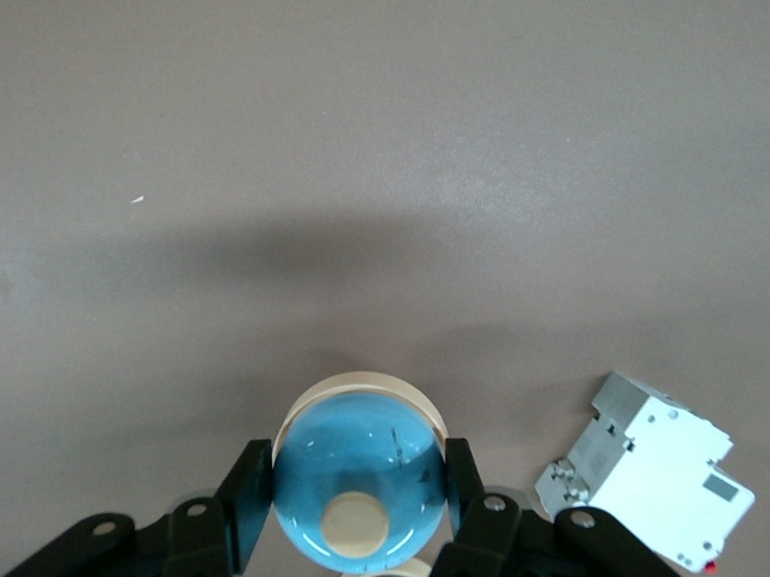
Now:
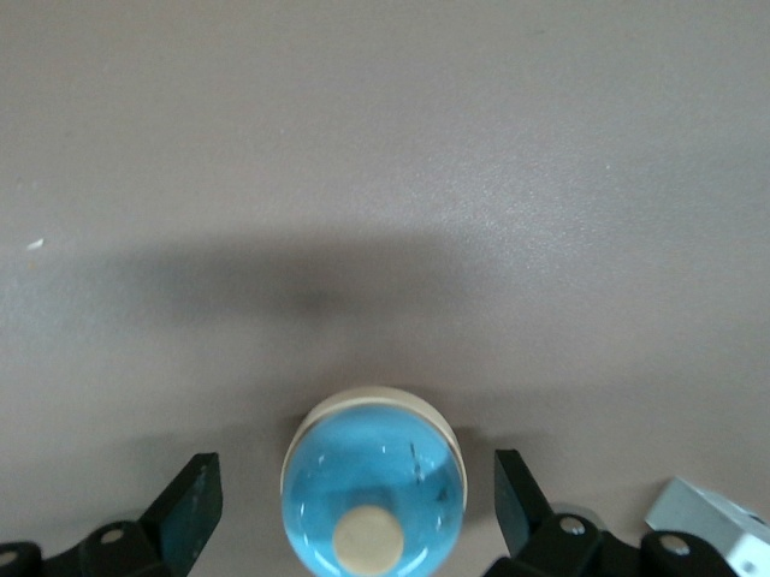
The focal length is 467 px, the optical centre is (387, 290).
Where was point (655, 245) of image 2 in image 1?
[601, 199]
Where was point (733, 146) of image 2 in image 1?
[661, 124]
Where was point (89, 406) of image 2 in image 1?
[180, 322]
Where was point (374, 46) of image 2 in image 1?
[393, 47]
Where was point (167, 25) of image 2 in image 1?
[235, 31]
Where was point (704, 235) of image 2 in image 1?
[638, 191]
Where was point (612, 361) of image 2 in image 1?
[569, 286]
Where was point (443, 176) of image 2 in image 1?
[445, 147]
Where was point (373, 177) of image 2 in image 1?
[392, 148]
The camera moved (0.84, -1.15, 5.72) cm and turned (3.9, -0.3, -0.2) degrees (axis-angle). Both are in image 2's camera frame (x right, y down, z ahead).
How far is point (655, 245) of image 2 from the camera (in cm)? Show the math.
Same point in image 1: (601, 199)
Lens distortion: small
With the camera's turn undone = (601, 199) rotated by (-3.9, 0.3, 0.2) degrees = (602, 232)
Parallax in x = 602 - 655 = -53 px
Pixels from centre = 602 - 387 = 215 px
Depth = (focal length × move right - pixels from centre × move ahead) / parallax = (467 × 0.84 - 215 × 5.72) / (-53) = (392.28 - 1229.8) / (-53) = -837.52 / (-53) = 15.8 cm
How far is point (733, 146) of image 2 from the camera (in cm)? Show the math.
Same point in image 1: (661, 124)
Lens distortion: small
With the camera's turn undone = (661, 124) rotated by (-3.9, 0.3, 0.2) degrees = (659, 160)
Parallax in x = 659 - 733 = -74 px
Pixels from centre = 659 - 387 = 272 px
Depth = (focal length × move right - pixels from centre × move ahead) / parallax = (467 × 0.84 - 272 × 5.72) / (-74) = (392.28 - 1555.84) / (-74) = -1163.56 / (-74) = 15.7 cm
